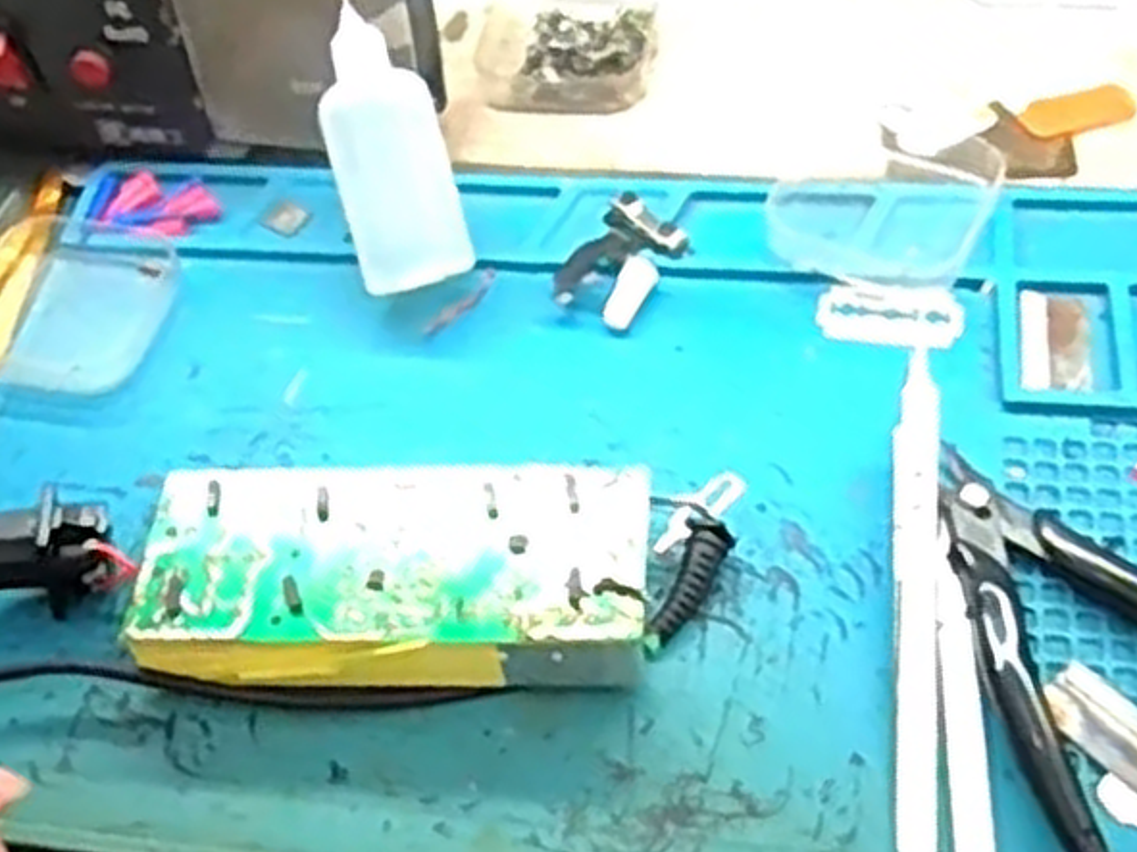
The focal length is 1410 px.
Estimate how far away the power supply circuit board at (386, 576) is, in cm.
37.4
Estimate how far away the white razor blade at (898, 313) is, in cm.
43.3
